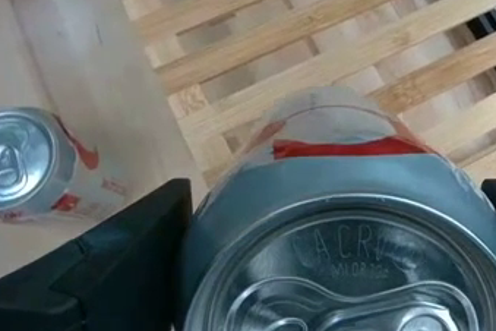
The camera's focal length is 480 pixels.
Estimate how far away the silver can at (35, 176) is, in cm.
25.6
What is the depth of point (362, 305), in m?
0.07
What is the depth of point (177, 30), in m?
0.23
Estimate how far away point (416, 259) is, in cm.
7.3
